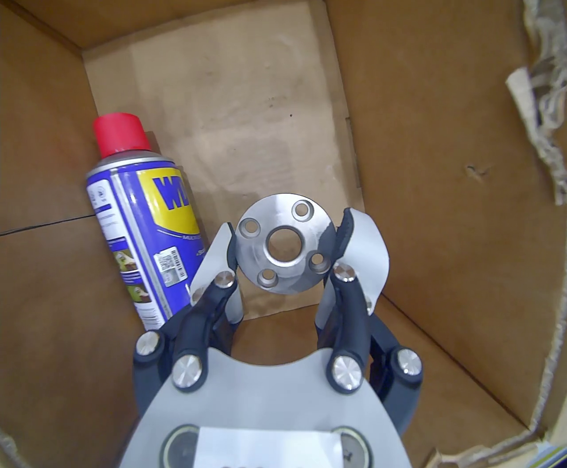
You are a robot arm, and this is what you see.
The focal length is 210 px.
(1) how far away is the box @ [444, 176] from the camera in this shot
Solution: about 109 mm
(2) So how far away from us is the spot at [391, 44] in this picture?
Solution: about 119 mm
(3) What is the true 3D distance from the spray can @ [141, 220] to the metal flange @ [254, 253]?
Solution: about 80 mm
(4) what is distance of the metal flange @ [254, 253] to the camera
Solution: about 119 mm
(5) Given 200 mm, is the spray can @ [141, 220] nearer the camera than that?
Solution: yes
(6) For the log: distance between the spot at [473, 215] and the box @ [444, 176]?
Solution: about 25 mm
